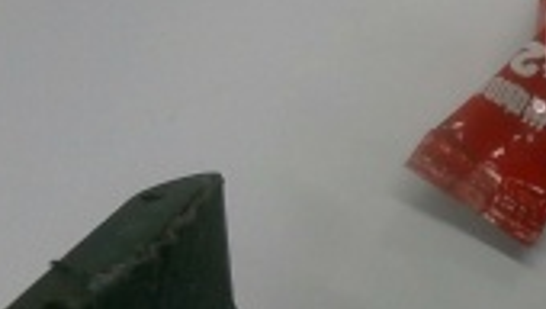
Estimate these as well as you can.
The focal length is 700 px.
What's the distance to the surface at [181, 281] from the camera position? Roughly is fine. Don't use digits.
eight centimetres
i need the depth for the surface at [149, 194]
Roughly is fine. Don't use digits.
nine centimetres
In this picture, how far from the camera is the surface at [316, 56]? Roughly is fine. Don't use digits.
sixteen centimetres
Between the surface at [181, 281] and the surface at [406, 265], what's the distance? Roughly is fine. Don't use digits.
six centimetres
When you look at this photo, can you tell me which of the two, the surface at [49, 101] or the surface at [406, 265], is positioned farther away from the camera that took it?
the surface at [49, 101]
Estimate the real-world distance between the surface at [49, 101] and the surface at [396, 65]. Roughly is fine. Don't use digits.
eight centimetres
